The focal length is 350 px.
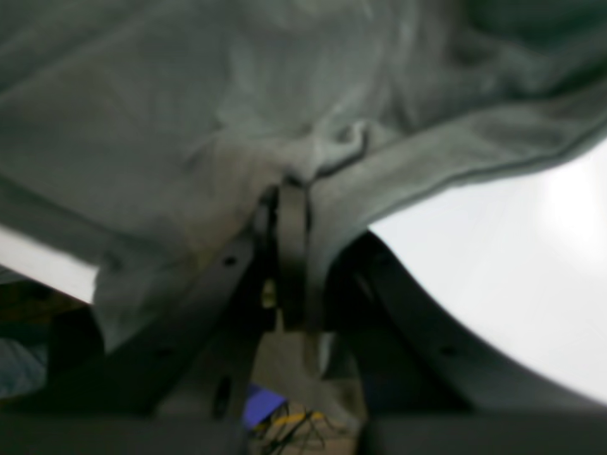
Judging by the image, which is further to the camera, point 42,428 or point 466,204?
point 466,204

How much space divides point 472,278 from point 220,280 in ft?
0.44

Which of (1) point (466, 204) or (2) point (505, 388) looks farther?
(1) point (466, 204)

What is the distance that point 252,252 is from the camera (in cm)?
8.8

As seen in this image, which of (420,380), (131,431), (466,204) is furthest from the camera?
(466,204)

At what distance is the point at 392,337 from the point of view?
0.07m

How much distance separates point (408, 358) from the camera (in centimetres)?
6.1

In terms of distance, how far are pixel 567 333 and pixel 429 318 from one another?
0.431 feet

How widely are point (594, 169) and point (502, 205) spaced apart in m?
0.04

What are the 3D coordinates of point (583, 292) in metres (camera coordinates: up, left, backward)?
(-0.028, -0.122, -0.148)

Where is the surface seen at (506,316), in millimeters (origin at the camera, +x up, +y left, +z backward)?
(-42, -95, -161)

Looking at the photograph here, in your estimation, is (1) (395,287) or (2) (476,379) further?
(1) (395,287)

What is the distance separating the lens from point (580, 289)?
5.85 inches

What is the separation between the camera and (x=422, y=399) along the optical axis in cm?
5.7

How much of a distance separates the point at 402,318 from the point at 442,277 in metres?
0.11

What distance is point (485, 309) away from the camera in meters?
0.17

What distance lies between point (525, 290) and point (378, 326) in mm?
121

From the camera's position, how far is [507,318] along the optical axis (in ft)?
0.53

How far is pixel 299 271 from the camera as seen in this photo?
0.10 m

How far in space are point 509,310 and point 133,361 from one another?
163 millimetres

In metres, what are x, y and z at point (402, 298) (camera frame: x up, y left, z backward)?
(-0.015, -0.020, -0.071)

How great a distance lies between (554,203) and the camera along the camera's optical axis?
0.15m

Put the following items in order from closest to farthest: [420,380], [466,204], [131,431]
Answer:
[131,431] < [420,380] < [466,204]
